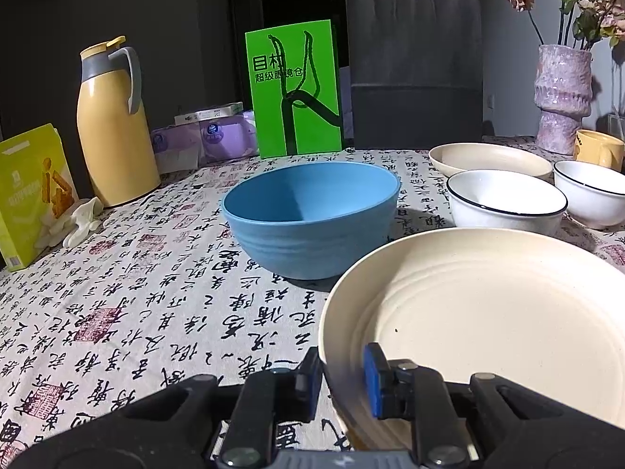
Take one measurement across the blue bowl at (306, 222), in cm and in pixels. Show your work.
Physical span: about 12.5 cm
Edge pixels: (234, 234), (396, 207)
Span in the image = sqrt((396 - 234)^2 + (234 - 207)^2) = 164 px
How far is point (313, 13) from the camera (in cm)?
385.9
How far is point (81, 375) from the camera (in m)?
0.209
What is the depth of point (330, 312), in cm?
17.4
